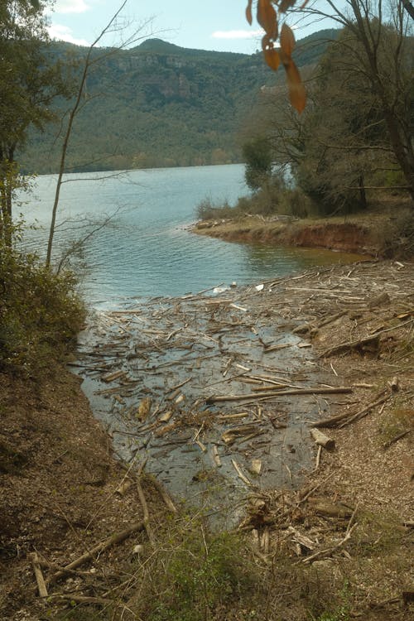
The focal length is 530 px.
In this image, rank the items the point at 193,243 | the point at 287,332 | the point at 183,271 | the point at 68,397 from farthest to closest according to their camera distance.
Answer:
the point at 193,243 → the point at 183,271 → the point at 287,332 → the point at 68,397

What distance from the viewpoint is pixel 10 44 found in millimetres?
15852

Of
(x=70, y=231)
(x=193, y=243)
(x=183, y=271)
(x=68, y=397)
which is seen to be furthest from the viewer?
(x=70, y=231)

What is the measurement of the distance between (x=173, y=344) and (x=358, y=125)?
1731cm

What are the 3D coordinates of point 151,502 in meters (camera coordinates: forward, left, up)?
(5.93, 0.62, -2.13)

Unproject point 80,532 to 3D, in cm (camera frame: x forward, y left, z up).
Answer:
(491, 116, -205)

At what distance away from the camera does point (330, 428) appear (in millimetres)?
7680

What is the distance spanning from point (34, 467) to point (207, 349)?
20.6ft

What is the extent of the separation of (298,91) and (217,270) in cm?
2119

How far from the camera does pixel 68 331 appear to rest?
12.5 meters

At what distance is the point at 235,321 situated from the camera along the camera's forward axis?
13617 mm

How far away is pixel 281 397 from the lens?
8.88 meters

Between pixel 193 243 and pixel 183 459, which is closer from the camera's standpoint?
pixel 183 459

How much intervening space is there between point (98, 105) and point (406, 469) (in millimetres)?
34783

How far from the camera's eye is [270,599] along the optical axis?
136 inches

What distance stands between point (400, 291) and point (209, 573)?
11928mm

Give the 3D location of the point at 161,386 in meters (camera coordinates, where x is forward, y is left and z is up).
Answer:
(9.95, 0.86, -1.41)

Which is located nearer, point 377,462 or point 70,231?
point 377,462

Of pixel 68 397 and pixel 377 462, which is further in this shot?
pixel 68 397

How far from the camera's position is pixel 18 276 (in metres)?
9.12

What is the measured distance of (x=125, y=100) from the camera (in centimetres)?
4269

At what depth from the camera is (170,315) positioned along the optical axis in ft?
49.7

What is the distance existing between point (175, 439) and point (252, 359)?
3.45m
